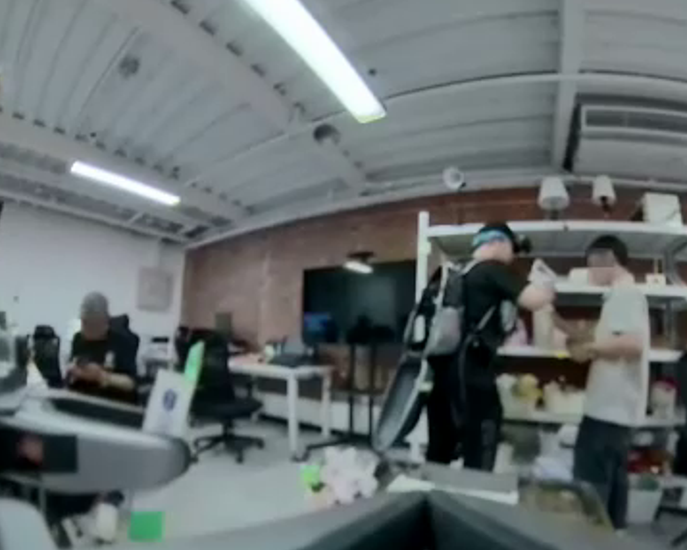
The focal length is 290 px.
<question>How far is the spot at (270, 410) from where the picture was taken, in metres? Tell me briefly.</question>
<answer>The spot at (270, 410) sits about 3.39 m away.</answer>
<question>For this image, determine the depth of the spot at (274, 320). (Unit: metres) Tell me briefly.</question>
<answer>The camera is 3.75 m from the spot at (274, 320).</answer>
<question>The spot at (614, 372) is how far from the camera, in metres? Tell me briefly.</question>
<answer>About 0.76 m.</answer>
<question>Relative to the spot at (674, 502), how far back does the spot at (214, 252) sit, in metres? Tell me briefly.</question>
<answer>Roughly 4.34 m farther from the camera.</answer>
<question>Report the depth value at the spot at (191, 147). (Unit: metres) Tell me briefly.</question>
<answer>Somewhere near 3.05 m.</answer>
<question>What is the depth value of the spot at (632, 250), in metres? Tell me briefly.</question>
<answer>Depth: 1.59 m.</answer>
